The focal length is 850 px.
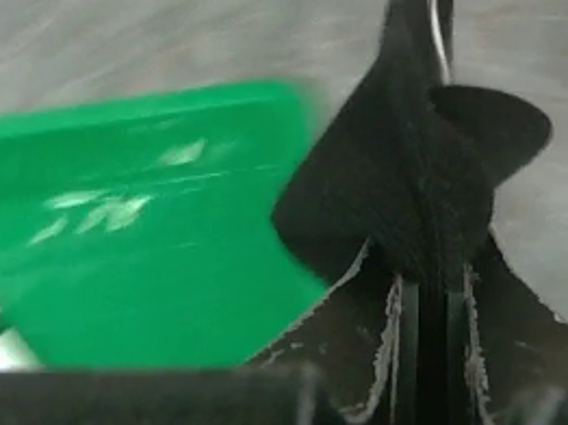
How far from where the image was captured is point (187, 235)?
0.43 m

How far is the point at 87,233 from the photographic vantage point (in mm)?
430

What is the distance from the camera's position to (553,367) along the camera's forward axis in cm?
7.7

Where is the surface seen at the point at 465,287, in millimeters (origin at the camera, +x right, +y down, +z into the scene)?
(22, 9, 101)

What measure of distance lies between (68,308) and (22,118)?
90 millimetres

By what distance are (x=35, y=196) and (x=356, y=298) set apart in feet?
1.17

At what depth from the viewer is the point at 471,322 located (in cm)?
9.1

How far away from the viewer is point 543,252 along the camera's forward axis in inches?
16.41

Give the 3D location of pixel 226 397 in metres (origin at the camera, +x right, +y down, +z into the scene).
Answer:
(-0.002, 0.007, 0.036)

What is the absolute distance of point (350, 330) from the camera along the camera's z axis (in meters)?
0.09

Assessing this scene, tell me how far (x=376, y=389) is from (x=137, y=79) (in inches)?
16.16

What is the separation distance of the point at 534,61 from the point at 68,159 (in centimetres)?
24.8

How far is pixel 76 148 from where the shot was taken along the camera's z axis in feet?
1.32

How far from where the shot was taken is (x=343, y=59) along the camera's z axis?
465 mm

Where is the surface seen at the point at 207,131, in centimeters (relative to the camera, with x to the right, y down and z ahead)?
(-3.4, -3.8, 40.2)

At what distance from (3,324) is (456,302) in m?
0.35

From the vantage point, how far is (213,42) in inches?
18.60

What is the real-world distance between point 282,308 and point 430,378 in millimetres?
323
